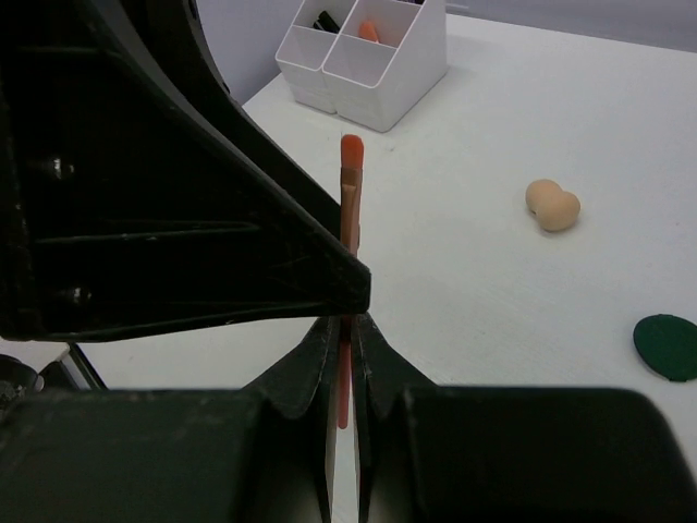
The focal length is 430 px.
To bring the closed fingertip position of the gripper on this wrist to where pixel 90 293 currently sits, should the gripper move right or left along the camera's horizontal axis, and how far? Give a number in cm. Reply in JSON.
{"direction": "left", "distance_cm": 6.1}

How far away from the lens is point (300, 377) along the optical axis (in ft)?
0.282

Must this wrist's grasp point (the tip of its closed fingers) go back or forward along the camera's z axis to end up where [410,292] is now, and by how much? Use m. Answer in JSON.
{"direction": "forward", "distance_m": 0.260}

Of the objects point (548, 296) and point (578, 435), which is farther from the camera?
point (548, 296)

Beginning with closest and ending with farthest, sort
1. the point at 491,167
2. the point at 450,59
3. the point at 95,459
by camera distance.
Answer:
the point at 95,459 → the point at 491,167 → the point at 450,59

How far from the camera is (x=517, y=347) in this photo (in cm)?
35.4

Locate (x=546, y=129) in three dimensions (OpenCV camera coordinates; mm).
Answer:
(226, -147, 479)

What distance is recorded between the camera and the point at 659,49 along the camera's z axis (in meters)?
0.500

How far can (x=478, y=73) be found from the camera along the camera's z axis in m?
0.566

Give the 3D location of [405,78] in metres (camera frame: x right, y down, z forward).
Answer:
(0.074, -0.219, 0.519)

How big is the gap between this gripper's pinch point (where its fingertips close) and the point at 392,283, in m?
0.275

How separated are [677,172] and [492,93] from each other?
22.5cm

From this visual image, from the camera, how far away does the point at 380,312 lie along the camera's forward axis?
1.333ft

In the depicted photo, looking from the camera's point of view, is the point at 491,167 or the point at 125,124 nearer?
the point at 125,124

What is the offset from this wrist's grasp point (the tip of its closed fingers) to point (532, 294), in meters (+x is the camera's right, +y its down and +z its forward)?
(0.164, 0.010, 0.227)

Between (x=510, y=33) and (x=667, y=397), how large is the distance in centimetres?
50.8

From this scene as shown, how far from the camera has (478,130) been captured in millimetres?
507

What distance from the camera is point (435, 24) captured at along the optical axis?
0.509m

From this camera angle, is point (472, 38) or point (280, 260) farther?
point (472, 38)

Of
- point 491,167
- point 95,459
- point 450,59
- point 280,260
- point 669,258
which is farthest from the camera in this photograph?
point 450,59

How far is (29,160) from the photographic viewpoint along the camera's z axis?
0.086m

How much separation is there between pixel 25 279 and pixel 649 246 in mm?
437

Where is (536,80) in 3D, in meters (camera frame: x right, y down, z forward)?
(0.238, -0.223, 0.528)

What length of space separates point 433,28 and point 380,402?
1.787 ft

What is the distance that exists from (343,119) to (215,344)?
1.121 ft

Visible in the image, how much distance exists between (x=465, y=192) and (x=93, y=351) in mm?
447

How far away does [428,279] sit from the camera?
1.352 feet
